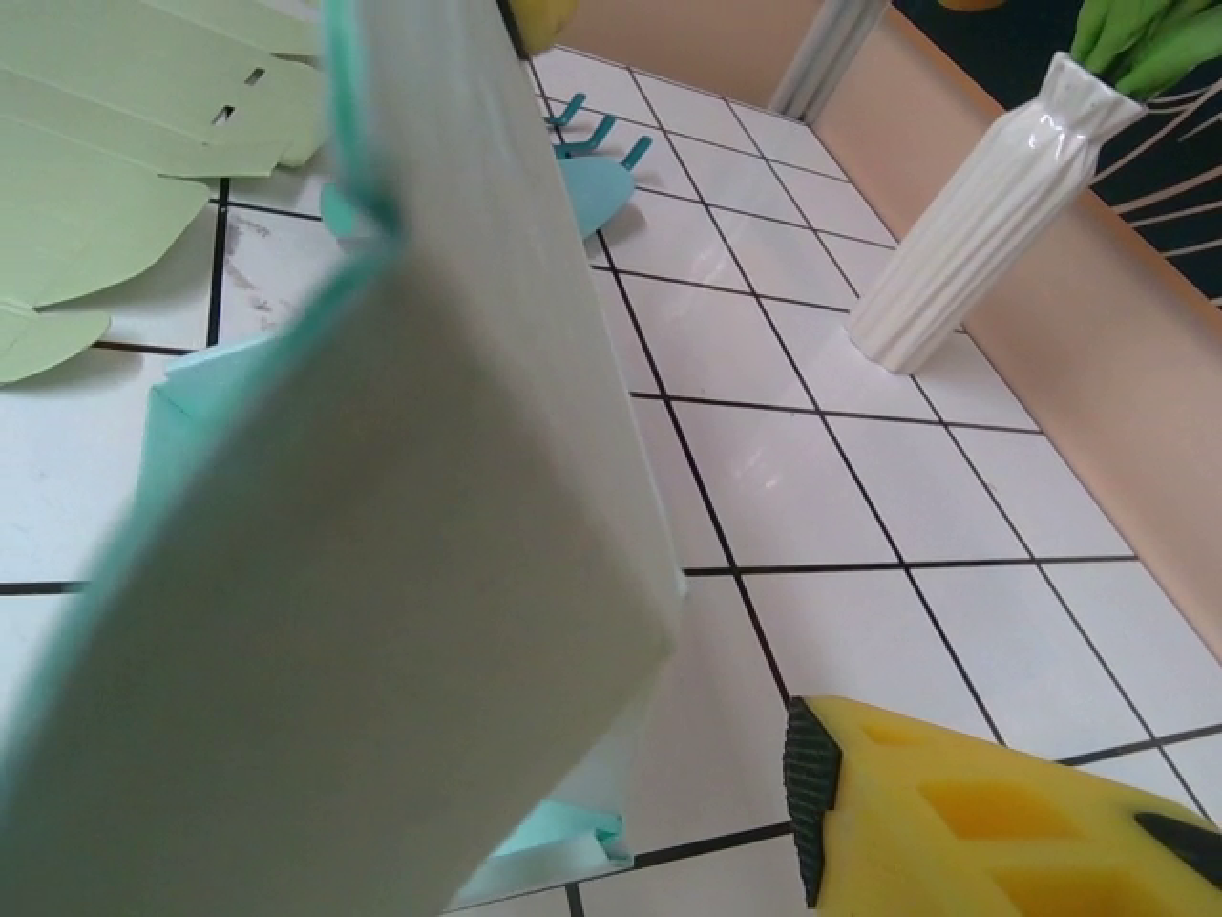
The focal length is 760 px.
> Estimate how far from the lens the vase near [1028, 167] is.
The depth is 384 mm.
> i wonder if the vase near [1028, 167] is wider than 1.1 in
Yes
